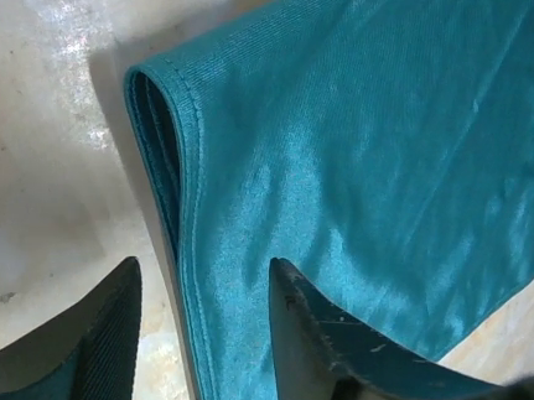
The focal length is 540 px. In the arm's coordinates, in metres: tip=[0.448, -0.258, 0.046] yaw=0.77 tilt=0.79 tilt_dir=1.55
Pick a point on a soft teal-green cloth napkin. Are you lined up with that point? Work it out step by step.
Soft teal-green cloth napkin: at (395, 134)
Going straight down, the gripper lands at: (167, 247)
Error right in the picture ≈ 0.112 m
Error up in the picture ≈ 0.021 m
Picture right, in the arm's axes = (cos(yaw), sin(yaw)) = (cos(0.77), sin(0.77)) = (0.718, 0.696)
Picture up, in the arm's axes = (-sin(yaw), cos(yaw)) = (-0.696, 0.718)
Move = error right × picture right + error up × picture up = 0.112 × (0.718, 0.696) + 0.021 × (-0.696, 0.718) = (0.066, 0.093) m
New position = tip + move = (0.448, -0.258) + (0.066, 0.093) = (0.514, -0.165) m
Distance to move = √(0.066² + 0.093²) = 0.114 m
Lined up (within 0.02 m)? 0.114 ≥ 0.02, so no
